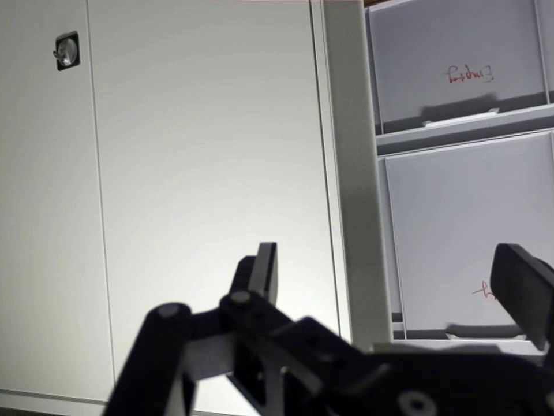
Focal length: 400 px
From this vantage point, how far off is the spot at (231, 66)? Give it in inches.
approximately 35.7 inches
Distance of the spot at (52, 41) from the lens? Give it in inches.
approximately 45.4 inches
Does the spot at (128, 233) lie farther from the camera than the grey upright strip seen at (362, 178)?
yes
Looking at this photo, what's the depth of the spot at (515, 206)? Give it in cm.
approximately 69.1 centimetres
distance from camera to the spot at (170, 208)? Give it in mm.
approximately 985 millimetres
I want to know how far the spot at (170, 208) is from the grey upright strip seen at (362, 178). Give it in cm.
approximately 87.3 centimetres
